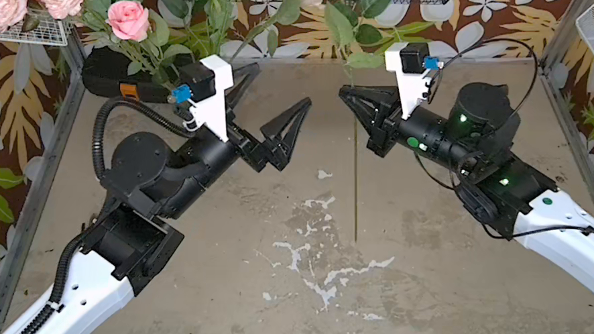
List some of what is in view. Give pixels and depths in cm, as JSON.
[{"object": "pink rose in vase", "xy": [131, 21], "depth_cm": 64.7}]
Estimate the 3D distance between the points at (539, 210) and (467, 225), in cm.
44.9
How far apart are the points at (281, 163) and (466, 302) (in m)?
0.52
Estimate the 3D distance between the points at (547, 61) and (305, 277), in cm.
83.8
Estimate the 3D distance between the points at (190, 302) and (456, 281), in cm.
48.0
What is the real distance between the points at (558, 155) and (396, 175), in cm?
59.3
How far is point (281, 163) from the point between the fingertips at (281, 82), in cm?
10.3
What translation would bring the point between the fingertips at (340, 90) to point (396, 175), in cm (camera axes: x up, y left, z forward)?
-11.6, -7.1, -3.3
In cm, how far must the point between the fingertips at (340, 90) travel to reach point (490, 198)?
24.3
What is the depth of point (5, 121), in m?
0.95
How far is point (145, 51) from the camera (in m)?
0.73
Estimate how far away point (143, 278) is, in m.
0.52
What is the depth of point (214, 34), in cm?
87.3
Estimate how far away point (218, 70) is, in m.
0.51
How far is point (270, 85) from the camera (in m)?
1.20
